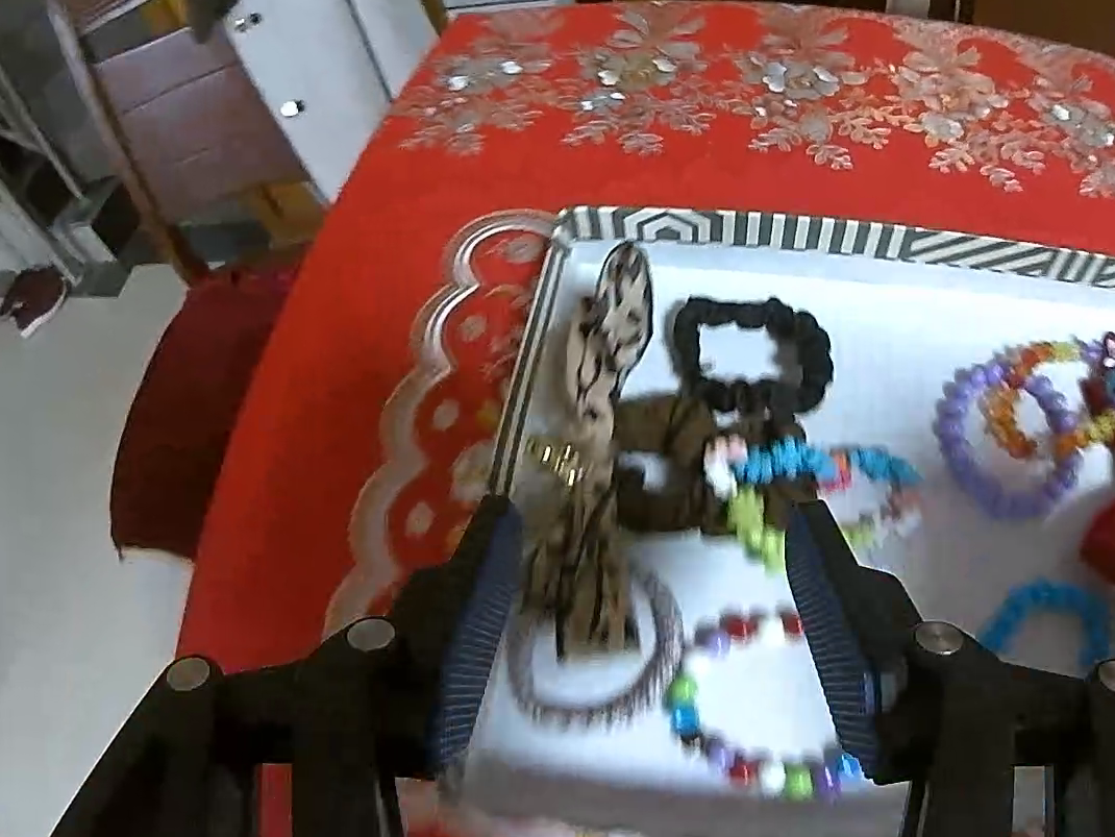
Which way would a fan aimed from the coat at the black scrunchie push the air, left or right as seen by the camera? right
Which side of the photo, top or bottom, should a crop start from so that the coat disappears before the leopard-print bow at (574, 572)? top
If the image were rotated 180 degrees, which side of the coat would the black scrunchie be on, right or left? left
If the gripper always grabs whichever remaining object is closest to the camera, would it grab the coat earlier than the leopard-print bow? no
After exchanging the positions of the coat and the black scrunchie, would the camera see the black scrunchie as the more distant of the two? yes
